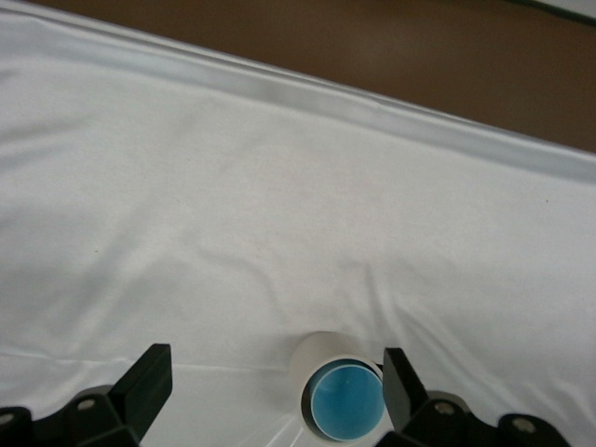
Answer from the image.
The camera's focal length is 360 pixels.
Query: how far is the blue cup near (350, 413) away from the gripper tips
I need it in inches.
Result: approx 9.2 inches
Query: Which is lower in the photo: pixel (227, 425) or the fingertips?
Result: Pixel (227, 425) is lower in the photo.
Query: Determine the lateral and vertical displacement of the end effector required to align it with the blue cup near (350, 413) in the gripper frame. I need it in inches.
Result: Move 2.3 inches right and 5.4 inches down.
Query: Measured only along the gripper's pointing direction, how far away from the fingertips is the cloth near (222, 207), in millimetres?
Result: Roughly 254 millimetres ahead of the tips.
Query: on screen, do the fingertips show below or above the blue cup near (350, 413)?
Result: The fingertips appear above the blue cup near (350, 413) in the photo.
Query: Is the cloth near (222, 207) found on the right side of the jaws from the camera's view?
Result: no
